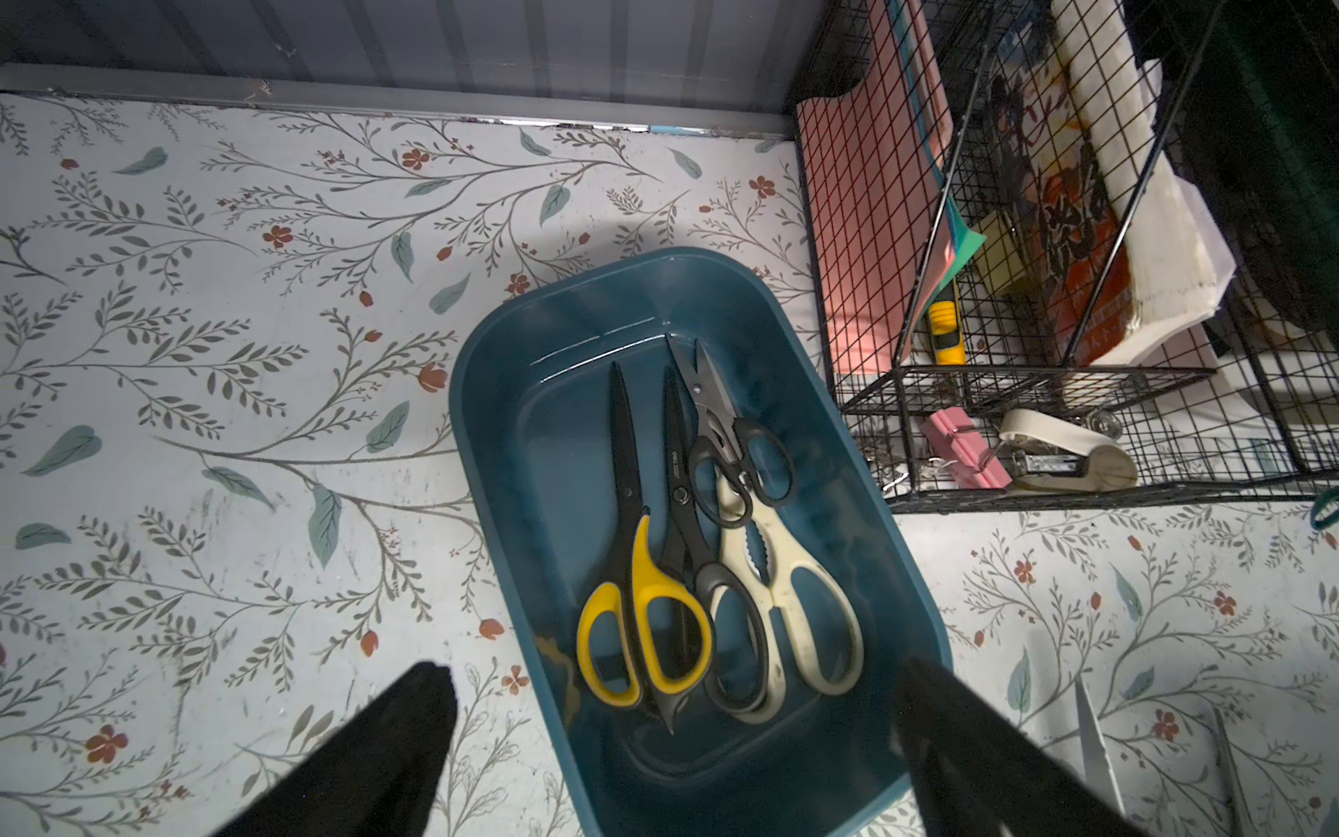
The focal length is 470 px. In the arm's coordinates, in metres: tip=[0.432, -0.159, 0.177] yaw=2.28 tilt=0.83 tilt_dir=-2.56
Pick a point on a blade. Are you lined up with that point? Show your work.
Blade: pixel (621, 411)
Spot straight below the gripper: (631, 635)
Gap right in the image ≈ -0.008 m
Gap up in the image ≈ 0.112 m
Image right, in the arm's axes = (cos(yaw), sin(yaw)) = (cos(2.28), sin(2.28)) = (-0.651, 0.759)
Image up, in the arm's axes = (-sin(yaw), cos(yaw)) = (-0.759, -0.651)
Move = gap right · image right + gap up · image up = -0.008 · (-0.651, 0.759) + 0.112 · (-0.759, -0.651) = (-0.080, -0.079) m
New position = tip + move = (0.432, -0.159) + (-0.080, -0.079) = (0.352, -0.238) m
Distance to move = √((-0.080)² + (-0.079)²) = 0.112 m
Lined up (within 0.02 m)? 0.112 ≥ 0.02, so no
